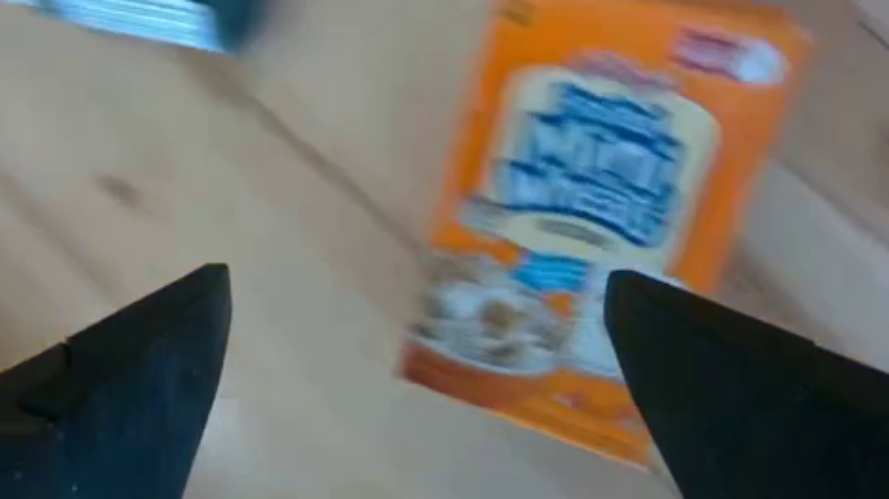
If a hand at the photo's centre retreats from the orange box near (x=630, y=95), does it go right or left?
left
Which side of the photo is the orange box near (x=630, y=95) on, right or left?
right
